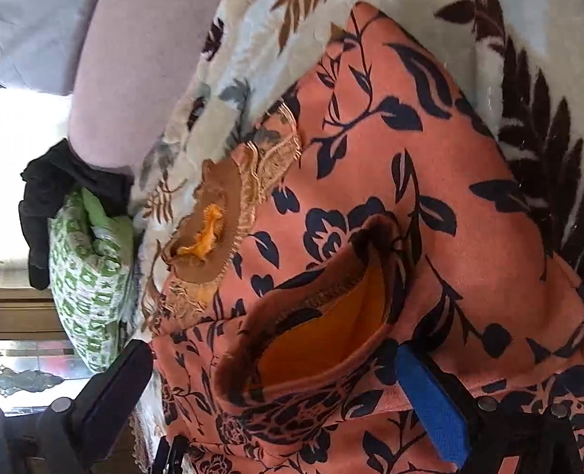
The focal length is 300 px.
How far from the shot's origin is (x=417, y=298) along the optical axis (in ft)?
0.387

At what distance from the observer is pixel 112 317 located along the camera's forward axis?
1.723ft

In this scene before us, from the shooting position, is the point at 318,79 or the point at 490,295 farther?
the point at 318,79

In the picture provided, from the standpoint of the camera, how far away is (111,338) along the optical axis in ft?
1.866

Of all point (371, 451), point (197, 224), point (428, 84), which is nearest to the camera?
point (428, 84)

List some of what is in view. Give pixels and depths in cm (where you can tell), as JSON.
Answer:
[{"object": "brown embroidered neckline", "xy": [213, 229], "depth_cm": 27.1}, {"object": "sleeve cuff", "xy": [314, 348]}]

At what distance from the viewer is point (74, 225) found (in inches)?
17.99

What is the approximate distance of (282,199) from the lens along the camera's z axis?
192 millimetres

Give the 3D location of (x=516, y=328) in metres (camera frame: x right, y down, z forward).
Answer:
(0.078, 0.030, 0.076)

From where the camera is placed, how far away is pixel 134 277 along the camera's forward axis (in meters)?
0.545

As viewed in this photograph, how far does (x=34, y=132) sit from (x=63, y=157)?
0.270 meters

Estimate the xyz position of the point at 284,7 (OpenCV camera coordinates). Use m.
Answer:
(-0.002, -0.211, 0.209)

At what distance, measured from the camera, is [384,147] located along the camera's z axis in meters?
0.128

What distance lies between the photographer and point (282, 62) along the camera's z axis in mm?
217

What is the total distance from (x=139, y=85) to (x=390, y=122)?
0.366 metres

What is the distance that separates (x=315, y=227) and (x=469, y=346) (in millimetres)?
108

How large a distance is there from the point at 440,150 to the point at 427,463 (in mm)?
143

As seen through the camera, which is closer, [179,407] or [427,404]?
[427,404]
